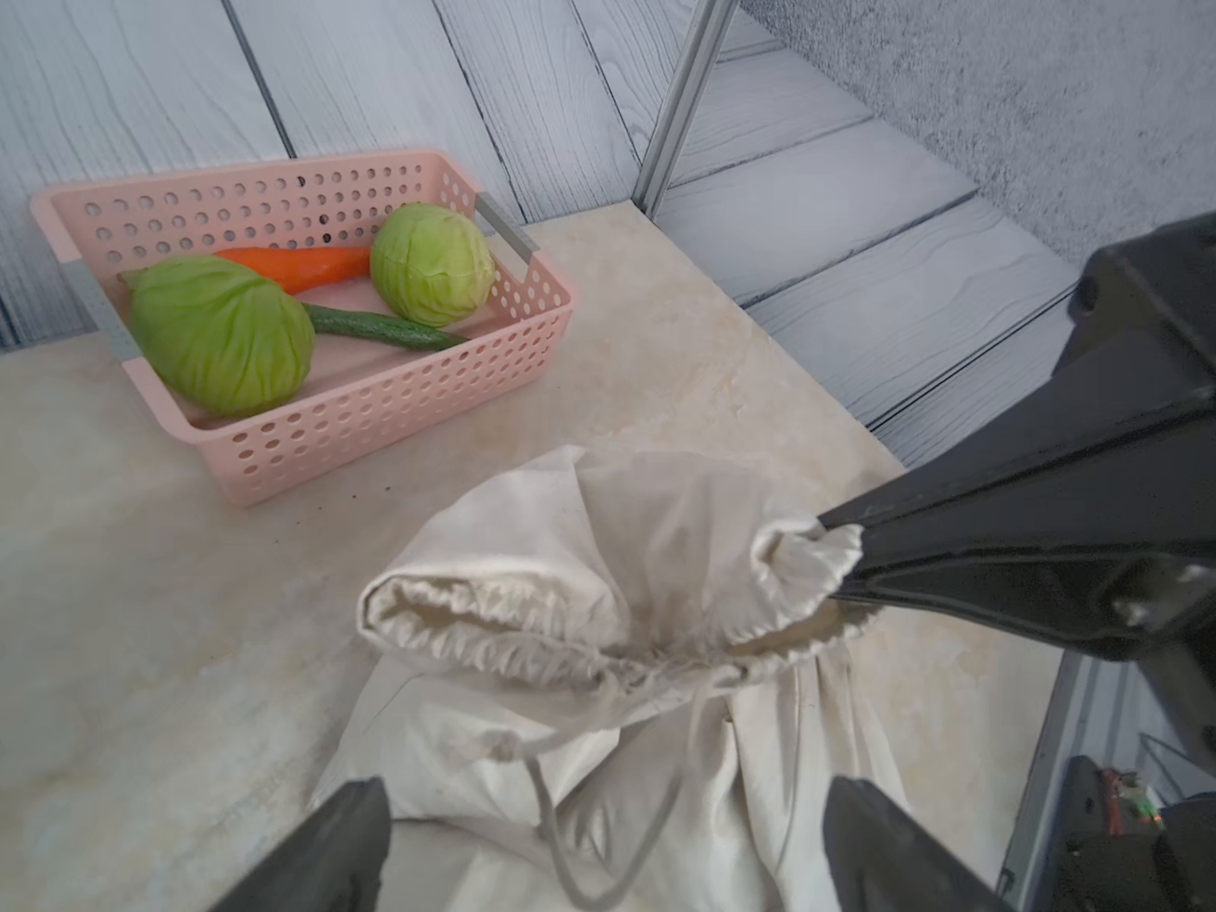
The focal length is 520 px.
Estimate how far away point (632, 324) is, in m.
0.56
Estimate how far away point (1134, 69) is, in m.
0.42
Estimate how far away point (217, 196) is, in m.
0.37
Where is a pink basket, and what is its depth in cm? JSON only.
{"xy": [378, 393], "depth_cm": 33.5}
